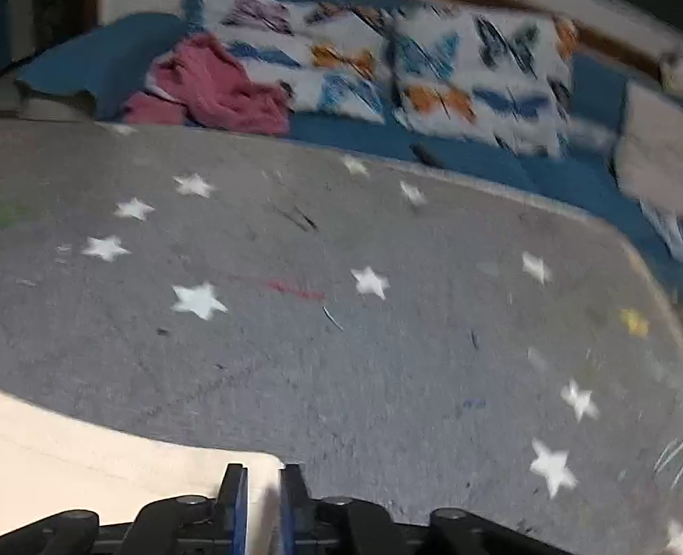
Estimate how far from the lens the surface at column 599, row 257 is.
approximately 394 millimetres
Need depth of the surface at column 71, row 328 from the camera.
approximately 224 millimetres
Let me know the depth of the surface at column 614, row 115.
approximately 1652 millimetres
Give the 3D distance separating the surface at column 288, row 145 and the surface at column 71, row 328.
approximately 258 millimetres
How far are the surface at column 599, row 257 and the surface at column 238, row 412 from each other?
approximately 328 millimetres
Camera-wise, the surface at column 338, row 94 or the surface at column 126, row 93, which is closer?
the surface at column 126, row 93
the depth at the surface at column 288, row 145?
approximately 427 millimetres
